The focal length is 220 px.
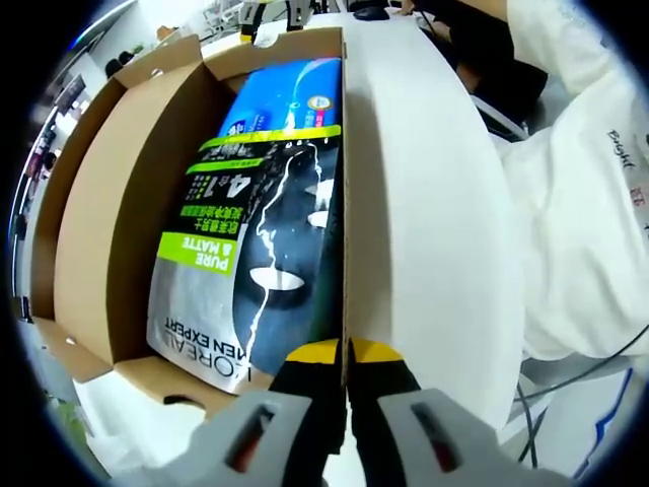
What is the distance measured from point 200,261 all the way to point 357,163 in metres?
0.151

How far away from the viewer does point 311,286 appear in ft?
0.340

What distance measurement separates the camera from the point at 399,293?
158mm

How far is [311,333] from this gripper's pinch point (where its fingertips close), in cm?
2.7

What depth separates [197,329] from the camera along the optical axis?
0.100 meters

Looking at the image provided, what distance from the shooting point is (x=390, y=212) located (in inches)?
6.79

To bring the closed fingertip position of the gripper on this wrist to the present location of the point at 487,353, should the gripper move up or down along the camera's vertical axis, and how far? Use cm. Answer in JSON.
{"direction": "down", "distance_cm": 4.4}

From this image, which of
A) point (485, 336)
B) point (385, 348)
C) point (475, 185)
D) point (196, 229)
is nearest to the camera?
point (385, 348)

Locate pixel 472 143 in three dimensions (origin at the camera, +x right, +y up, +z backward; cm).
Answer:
(15.5, 11.7, -18.5)

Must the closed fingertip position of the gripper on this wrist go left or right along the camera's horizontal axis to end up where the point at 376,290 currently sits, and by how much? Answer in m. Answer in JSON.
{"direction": "right", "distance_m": 0.035}

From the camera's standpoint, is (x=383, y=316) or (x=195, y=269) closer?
(x=195, y=269)

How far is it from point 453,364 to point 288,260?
0.157 m

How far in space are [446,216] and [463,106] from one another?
0.585ft

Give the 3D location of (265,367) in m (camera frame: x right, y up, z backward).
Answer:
(-0.036, -0.063, -0.096)

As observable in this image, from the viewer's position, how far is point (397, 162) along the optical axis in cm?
18.3

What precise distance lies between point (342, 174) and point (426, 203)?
0.094m

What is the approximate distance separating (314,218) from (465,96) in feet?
0.961

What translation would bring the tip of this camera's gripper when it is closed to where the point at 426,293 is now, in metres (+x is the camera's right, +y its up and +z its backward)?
(0.075, 0.014, -0.032)

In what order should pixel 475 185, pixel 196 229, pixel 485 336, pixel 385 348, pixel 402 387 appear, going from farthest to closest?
pixel 475 185
pixel 485 336
pixel 196 229
pixel 385 348
pixel 402 387

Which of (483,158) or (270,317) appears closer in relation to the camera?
(270,317)

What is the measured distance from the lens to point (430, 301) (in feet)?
0.508

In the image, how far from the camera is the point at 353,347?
93 mm

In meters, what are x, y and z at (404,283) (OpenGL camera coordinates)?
(0.054, -0.028, -0.160)

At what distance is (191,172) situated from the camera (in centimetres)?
13.0

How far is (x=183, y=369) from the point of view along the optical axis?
9.7 cm

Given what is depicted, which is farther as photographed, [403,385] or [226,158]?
[226,158]

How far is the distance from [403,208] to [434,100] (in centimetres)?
16.7
